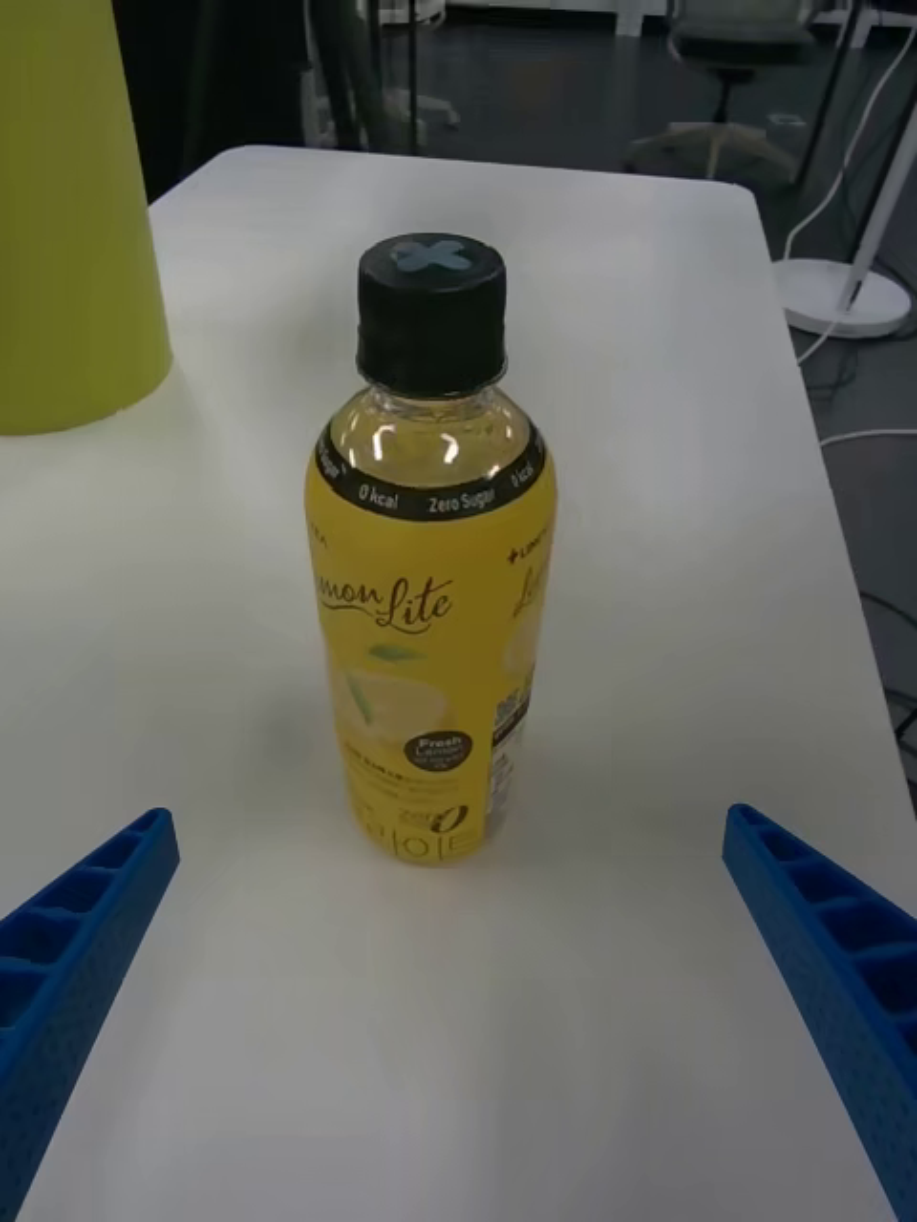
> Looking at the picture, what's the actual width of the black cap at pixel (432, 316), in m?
Approx. 0.03 m.
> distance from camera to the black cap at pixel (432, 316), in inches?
Approx. 6 in.
